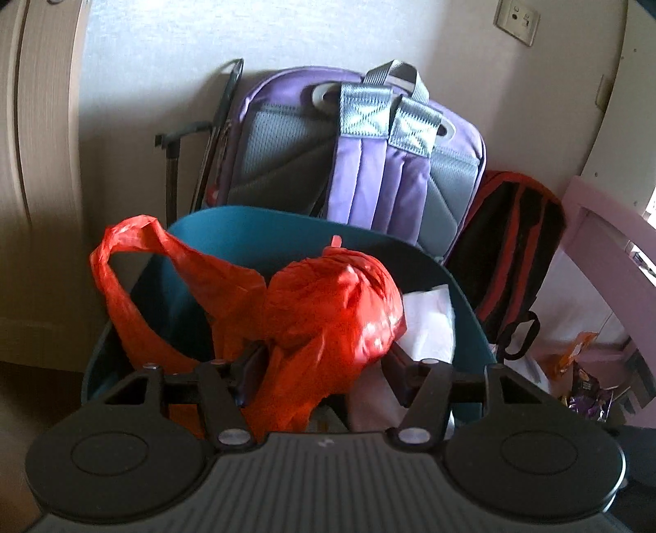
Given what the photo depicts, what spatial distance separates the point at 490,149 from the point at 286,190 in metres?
0.403

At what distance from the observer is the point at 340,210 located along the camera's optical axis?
10.76 inches

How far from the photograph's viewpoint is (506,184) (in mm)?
437

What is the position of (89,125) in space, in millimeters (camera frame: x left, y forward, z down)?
(434, 391, -273)

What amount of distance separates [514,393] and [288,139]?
0.874 ft

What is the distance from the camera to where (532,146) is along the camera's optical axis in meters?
0.452

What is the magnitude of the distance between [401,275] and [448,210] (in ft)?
0.422

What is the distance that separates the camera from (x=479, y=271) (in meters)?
0.493

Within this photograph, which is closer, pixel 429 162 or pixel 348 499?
pixel 348 499

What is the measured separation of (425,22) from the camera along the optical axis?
13.28 inches

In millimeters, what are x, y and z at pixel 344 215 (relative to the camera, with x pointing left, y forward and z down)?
(-18, 278, -53)

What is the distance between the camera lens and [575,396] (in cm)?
62.3

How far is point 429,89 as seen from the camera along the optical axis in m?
0.408

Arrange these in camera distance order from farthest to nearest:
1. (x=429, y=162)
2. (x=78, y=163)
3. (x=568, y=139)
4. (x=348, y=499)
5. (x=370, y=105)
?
(x=568, y=139), (x=78, y=163), (x=429, y=162), (x=370, y=105), (x=348, y=499)

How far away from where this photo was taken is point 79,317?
538mm

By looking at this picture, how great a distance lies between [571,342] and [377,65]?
3.615 feet

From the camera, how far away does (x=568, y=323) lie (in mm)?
786

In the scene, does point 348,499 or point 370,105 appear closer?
point 348,499

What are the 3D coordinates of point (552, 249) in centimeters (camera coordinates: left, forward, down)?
(-45.8, 49.2, -4.9)

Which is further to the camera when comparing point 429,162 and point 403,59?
point 403,59

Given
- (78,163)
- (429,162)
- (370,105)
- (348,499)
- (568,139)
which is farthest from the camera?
(568,139)

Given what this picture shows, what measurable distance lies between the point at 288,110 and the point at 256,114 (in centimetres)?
3.0

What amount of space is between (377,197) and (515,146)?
381 mm
